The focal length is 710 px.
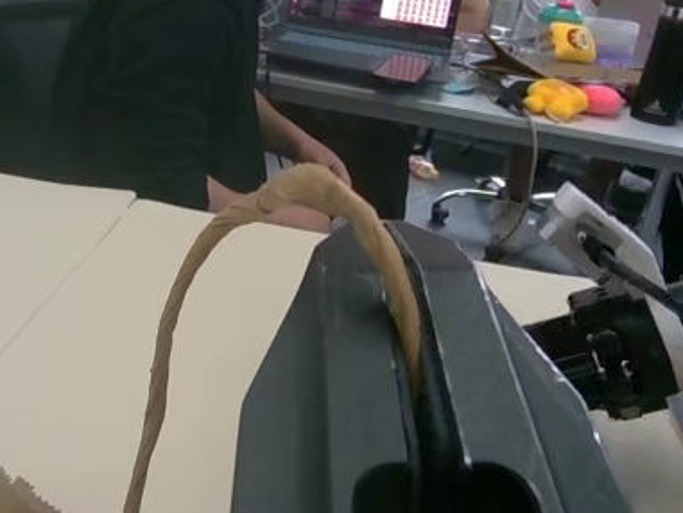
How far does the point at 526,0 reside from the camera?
1.498 m

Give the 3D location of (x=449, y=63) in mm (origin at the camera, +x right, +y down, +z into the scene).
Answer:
(183, -333, 1208)

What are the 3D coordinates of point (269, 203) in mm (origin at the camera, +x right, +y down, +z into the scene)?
(-11, -8, 104)

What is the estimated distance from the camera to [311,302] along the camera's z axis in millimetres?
76

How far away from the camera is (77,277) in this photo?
520 mm

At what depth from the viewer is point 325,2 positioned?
4.086ft

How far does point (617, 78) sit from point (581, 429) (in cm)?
121.5

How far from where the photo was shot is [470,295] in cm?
7.5

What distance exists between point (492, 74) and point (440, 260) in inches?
44.15

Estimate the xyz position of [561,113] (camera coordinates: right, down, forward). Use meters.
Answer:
(0.323, -0.211, 1.047)

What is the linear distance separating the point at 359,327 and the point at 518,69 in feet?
3.715

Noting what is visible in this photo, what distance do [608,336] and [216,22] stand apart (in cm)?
60.1

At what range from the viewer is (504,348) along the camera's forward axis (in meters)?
0.069

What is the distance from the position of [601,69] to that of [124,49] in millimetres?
811

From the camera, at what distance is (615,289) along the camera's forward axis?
369mm

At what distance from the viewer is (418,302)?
7.1cm

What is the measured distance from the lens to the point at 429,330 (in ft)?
0.226

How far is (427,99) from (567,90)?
0.205 meters
